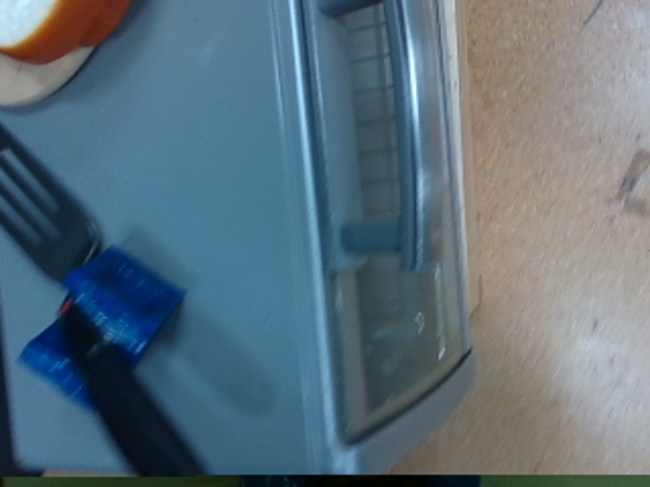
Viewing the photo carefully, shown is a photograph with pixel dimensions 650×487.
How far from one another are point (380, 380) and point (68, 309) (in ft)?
0.552

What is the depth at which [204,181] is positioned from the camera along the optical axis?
0.283 meters

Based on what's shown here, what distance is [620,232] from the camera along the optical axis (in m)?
0.454

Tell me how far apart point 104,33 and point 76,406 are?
0.183 metres

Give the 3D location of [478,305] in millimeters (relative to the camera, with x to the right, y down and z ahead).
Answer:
(113, 50, 491)

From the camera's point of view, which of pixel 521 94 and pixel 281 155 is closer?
pixel 281 155

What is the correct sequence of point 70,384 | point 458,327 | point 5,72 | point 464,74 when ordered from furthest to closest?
point 464,74, point 458,327, point 5,72, point 70,384

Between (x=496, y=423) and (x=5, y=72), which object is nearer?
(x=5, y=72)

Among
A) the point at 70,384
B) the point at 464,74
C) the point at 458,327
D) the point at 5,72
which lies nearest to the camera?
the point at 70,384

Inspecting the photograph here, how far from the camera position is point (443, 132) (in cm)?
25.0

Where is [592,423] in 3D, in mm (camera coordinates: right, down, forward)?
(192, 136, 470)

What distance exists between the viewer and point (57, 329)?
27.1 centimetres

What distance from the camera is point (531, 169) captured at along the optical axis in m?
0.472

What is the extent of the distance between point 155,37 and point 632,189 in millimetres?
343

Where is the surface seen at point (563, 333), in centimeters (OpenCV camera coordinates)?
(17.2, 6.9, 47.2)

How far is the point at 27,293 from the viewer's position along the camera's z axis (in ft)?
1.053

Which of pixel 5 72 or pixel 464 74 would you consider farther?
pixel 464 74

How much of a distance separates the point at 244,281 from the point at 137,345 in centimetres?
5.3

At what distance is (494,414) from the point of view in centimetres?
49.4

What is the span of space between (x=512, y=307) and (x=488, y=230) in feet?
0.206

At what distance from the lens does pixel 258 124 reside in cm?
27.3

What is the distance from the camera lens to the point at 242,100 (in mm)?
275

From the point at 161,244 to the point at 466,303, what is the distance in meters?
0.215
